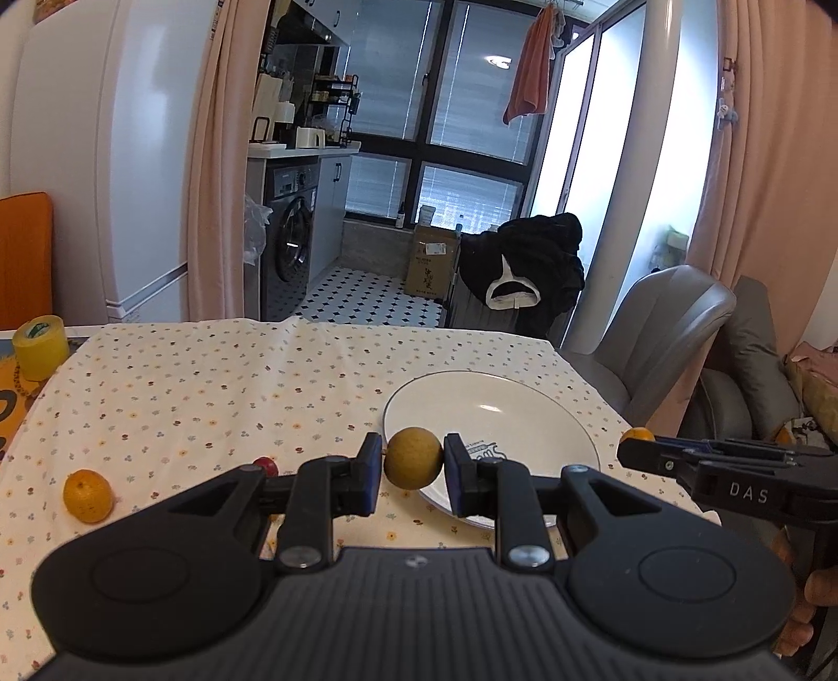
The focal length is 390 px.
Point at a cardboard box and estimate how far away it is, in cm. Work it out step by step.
Location: (431, 262)
Edges: (425, 298), (438, 228)
Size in the image = √((438 − 425)² + (298 − 228)²) = 71 px
Real size ≈ 48.6 cm
Depth = focal length × real size / size in the image = 390 × 48.6 / 71 = 267.0 cm
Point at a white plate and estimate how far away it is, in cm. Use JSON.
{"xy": [550, 414], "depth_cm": 39.8}
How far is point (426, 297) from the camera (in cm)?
263.0
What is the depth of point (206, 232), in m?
1.049
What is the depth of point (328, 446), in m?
0.341
